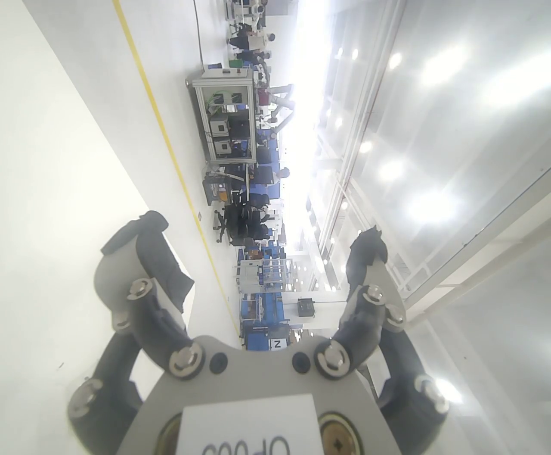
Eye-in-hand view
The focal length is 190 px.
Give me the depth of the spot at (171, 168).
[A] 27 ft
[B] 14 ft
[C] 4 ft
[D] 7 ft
D
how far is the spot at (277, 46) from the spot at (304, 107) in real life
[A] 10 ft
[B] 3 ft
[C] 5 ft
C
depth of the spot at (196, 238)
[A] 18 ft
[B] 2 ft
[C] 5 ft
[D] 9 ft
D
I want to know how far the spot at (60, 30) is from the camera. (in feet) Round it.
3 ft
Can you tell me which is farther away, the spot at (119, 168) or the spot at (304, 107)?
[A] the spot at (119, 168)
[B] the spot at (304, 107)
B
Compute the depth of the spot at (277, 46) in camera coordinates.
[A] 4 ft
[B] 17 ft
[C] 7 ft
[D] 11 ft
B
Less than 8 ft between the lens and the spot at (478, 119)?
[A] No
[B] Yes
A
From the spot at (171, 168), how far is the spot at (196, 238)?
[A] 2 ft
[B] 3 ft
B
